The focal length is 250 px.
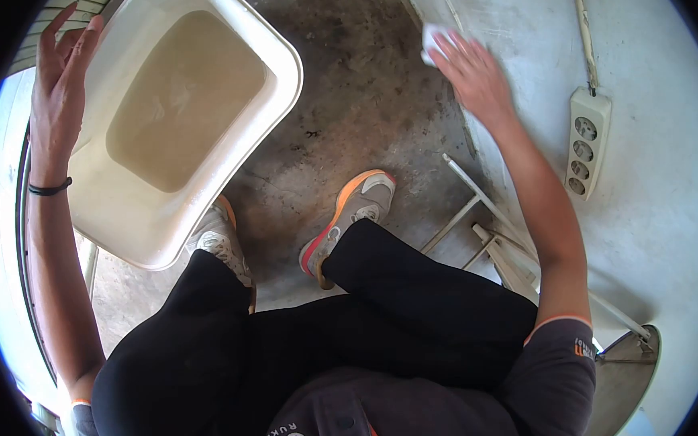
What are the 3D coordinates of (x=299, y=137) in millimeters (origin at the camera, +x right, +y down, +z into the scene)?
(-87, -142, 416)

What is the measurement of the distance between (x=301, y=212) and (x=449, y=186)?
1.363 feet

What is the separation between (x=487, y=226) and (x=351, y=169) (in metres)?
0.683

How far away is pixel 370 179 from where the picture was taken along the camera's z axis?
1.531 ft

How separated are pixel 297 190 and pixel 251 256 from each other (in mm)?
182

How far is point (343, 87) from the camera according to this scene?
0.391 m

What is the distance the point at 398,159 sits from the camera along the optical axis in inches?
21.00

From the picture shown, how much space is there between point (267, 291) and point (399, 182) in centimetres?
42.9

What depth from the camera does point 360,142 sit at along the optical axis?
1.543 feet

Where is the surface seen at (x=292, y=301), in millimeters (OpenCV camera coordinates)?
(-159, 233, 656)

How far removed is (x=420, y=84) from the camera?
0.440 m

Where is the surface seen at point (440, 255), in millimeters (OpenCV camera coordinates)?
(335, 137, 860)

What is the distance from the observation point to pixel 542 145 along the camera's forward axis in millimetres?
344

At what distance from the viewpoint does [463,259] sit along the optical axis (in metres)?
0.986

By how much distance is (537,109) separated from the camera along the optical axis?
29.7 cm

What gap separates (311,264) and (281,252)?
8.2cm

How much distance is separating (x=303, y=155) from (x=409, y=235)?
1.352 feet

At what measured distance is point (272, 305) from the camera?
0.629 metres
